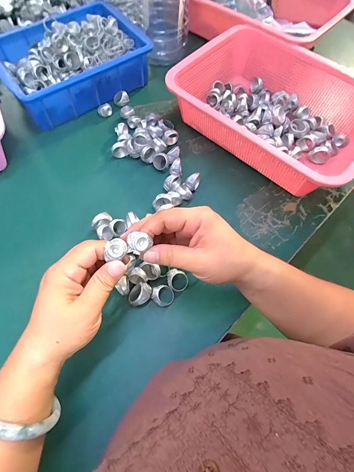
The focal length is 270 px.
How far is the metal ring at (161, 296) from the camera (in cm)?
33.2
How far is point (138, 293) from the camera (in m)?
0.320
